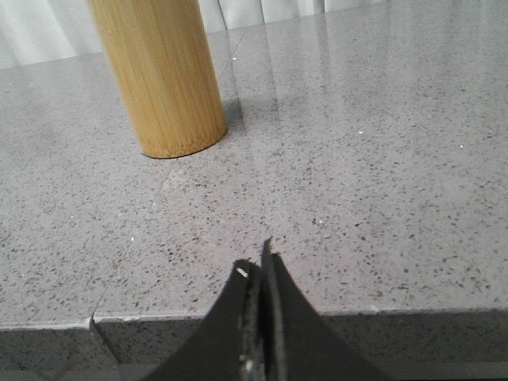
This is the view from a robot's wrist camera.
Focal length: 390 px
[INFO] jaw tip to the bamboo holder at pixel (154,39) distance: 8.5 inches
